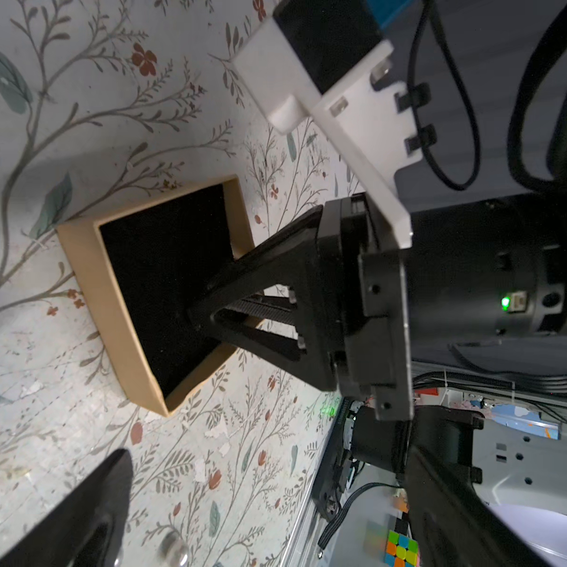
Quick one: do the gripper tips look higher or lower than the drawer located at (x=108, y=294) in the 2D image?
The gripper tips are lower in the 2D image.
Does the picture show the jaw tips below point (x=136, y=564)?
Nope.
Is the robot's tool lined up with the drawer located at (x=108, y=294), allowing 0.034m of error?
nope
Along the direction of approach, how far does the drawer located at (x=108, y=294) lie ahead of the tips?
Something like 4.9cm.
